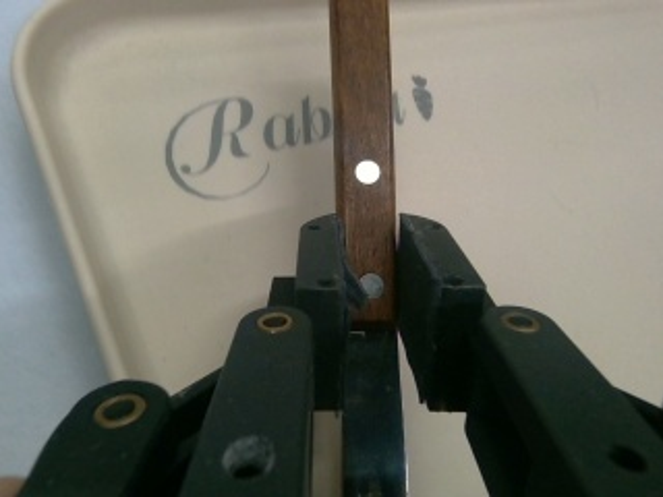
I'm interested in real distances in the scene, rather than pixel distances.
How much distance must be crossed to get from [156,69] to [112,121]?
22 millimetres

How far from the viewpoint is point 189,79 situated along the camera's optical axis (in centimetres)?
13.4

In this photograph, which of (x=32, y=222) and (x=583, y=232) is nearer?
(x=32, y=222)

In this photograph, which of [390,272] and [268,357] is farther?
[390,272]

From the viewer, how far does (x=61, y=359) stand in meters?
0.098

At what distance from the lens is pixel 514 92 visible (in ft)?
0.619

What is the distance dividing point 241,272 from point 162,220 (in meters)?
0.024

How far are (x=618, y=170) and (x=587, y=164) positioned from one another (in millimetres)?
18

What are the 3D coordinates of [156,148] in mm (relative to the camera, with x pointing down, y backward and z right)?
(-28, -122, -48)

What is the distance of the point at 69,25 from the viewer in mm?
119

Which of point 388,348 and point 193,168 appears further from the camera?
point 193,168

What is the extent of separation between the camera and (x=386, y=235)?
98 mm

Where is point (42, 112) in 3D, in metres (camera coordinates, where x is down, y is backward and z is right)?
(-0.033, -0.108, -0.071)

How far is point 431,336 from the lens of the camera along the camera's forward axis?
78 millimetres

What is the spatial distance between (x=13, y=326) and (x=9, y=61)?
7.4 centimetres

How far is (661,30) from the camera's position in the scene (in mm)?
260

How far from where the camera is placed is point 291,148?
0.452 ft
